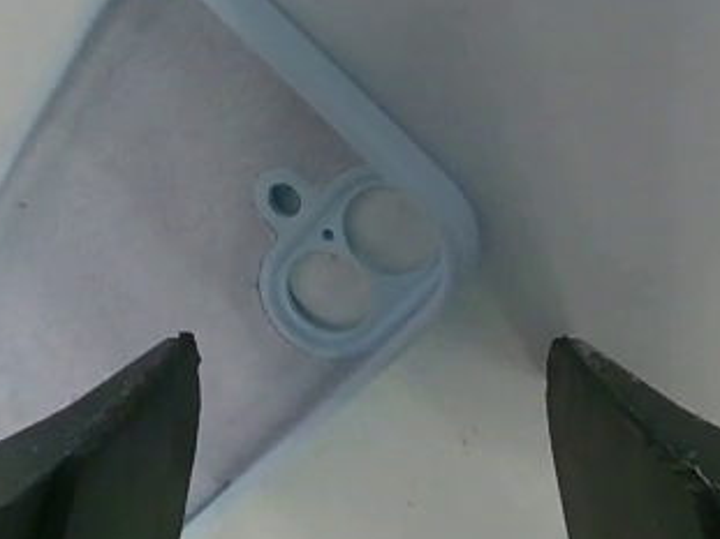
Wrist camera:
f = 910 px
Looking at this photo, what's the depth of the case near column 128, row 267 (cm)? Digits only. 17.5
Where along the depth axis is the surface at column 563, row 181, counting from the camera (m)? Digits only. 0.135
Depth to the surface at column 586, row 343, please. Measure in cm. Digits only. 14.4
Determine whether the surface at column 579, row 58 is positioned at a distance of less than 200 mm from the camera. Yep
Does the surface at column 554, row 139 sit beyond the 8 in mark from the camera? Nope
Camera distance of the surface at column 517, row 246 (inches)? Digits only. 5.6
